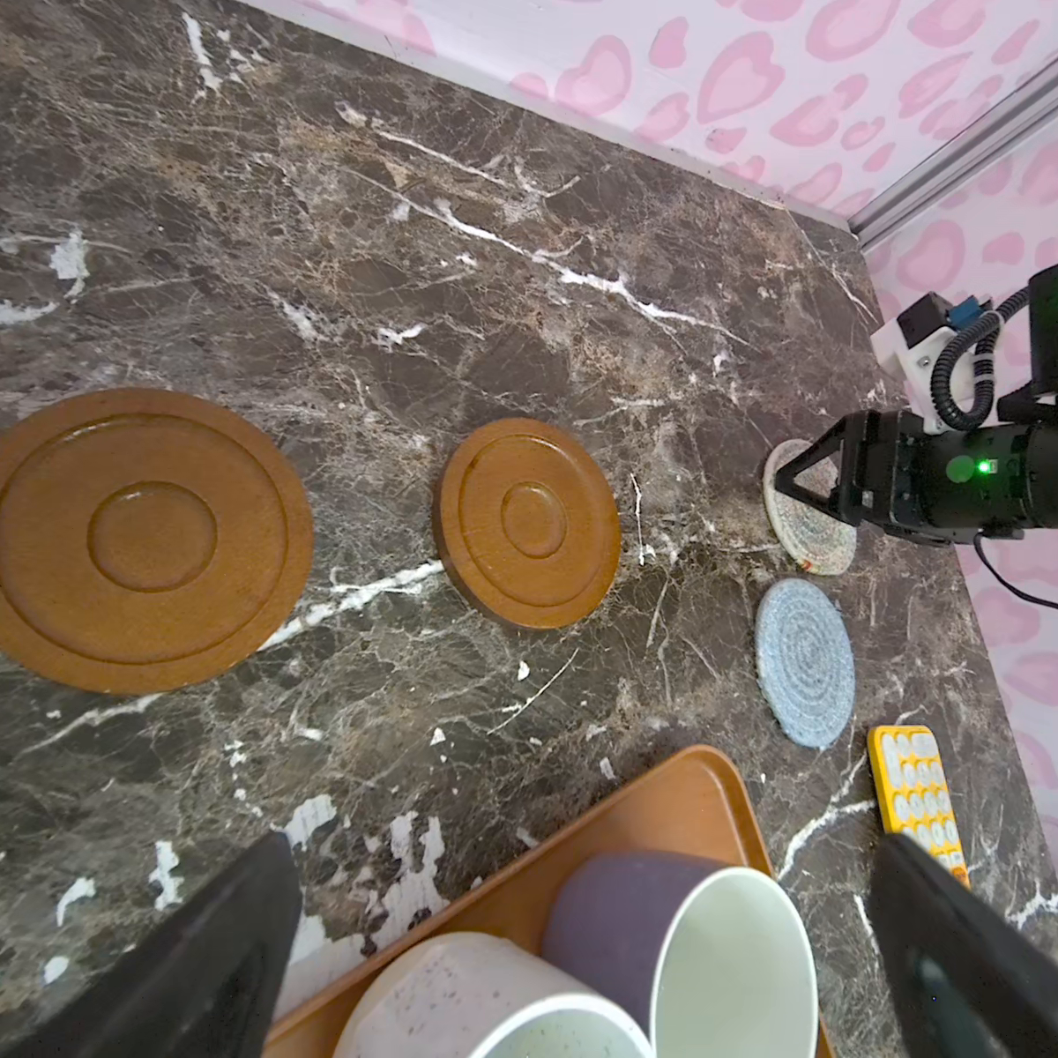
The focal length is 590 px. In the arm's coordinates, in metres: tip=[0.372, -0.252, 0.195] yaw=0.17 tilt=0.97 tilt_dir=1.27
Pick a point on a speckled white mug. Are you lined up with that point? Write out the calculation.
Speckled white mug: at (469, 997)
Spot straight below the gripper: (317, 810)
Offset right in the picture ≈ 0.035 m
Offset up in the picture ≈ -0.048 m
Picture right, in the arm's axes = (cos(yaw), sin(yaw)) = (cos(0.17), sin(0.17)) = (0.986, 0.169)
Picture up, in the arm's axes = (-sin(yaw), cos(yaw)) = (-0.169, 0.986)
Move = offset right * picture right + offset up * picture up = 0.035 * (0.986, 0.169) + (-0.048) * (-0.169, 0.986) = (0.043, -0.041) m
Target = tip + move = (0.372, -0.252) + (0.043, -0.041) = (0.415, -0.293) m
Length of the move = sqrt(0.043^2 + (-0.041)^2) = 0.059 m
Lined up (within 0.02 m)? 0.059 >= 0.02, so no
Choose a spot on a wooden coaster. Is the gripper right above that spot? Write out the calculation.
Wooden coaster: at (134, 519)
Spot straight below the gripper: (317, 810)
Offset right in the picture ≈ -0.081 m
Offset up in the picture ≈ 0.096 m
Picture right, in the arm's axes = (cos(yaw), sin(yaw)) = (cos(0.17), sin(0.17)) = (0.986, 0.169)
Picture up, in the arm's axes = (-sin(yaw), cos(yaw)) = (-0.169, 0.986)
Move = offset right * picture right + offset up * picture up = -0.081 * (0.986, 0.169) + 0.096 * (-0.169, 0.986) = (-0.096, 0.081) m
Target = tip + move = (0.372, -0.252) + (-0.096, 0.081) = (0.276, -0.171) m
Length of the move = sqrt((-0.096)^2 + 0.081^2) = 0.126 m
Lined up (within 0.02 m)? 0.126 >= 0.02, so no
